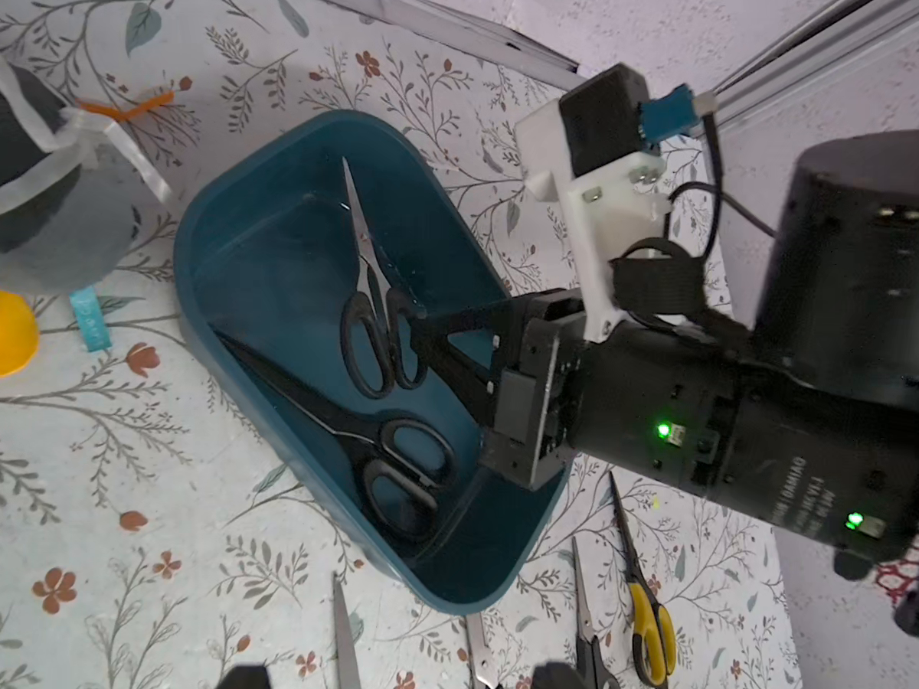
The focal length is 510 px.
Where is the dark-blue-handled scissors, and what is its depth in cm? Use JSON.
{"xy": [380, 303], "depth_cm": 26.7}
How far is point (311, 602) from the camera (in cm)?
28.2
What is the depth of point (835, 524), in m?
0.167
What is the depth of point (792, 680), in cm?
59.0
